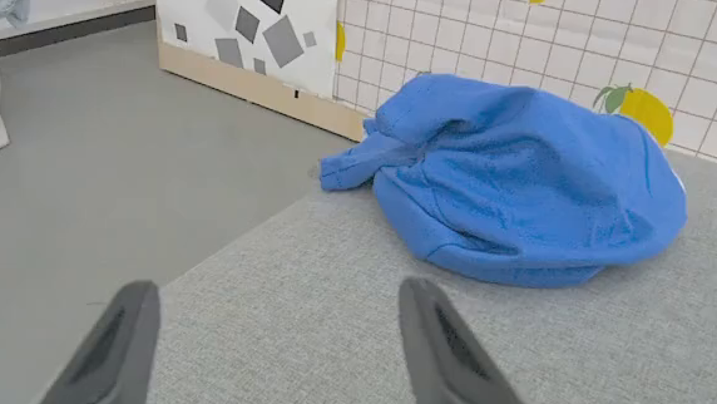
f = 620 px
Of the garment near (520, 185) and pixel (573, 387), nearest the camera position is pixel (573, 387).
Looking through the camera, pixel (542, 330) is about 12.6 inches away.
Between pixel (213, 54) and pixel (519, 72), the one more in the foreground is pixel (519, 72).
